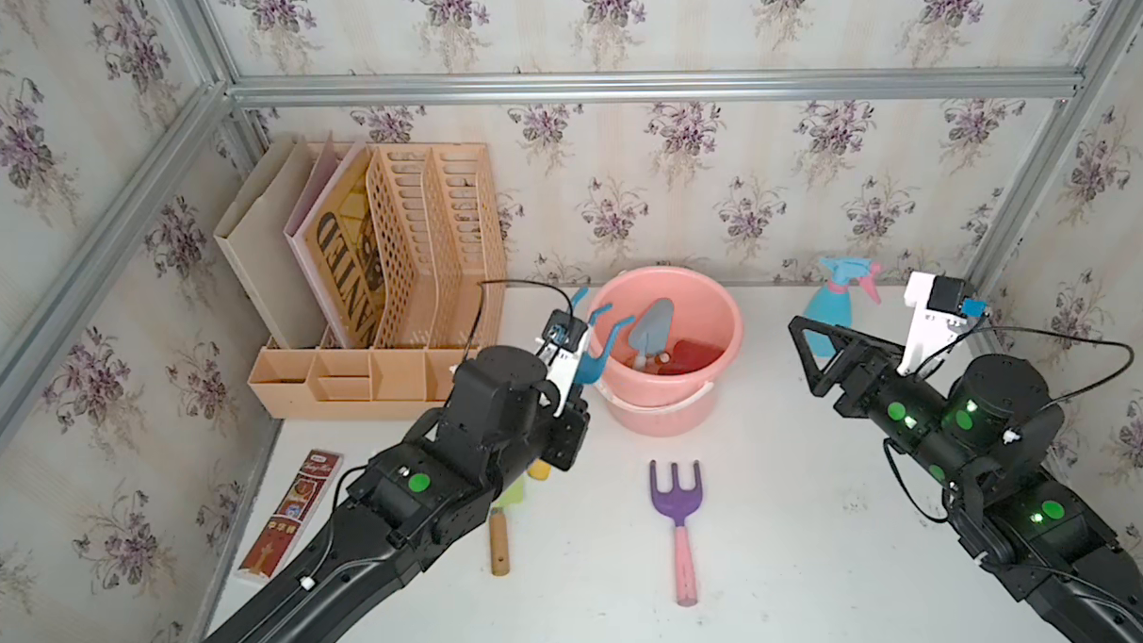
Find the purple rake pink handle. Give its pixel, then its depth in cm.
(679, 501), 95.4 cm
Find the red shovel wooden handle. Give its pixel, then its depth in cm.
(686, 355), 99.6 cm
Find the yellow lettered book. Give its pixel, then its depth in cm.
(344, 245), 97.1 cm
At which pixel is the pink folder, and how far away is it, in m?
(328, 171), 0.950 m
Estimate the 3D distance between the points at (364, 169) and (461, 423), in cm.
62.7
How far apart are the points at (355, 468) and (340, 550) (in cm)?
7.0
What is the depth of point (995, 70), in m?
0.980
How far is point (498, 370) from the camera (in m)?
0.528
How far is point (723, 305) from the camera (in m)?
0.966
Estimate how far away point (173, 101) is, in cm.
87.8
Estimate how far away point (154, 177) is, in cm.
79.8
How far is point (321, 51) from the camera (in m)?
0.953
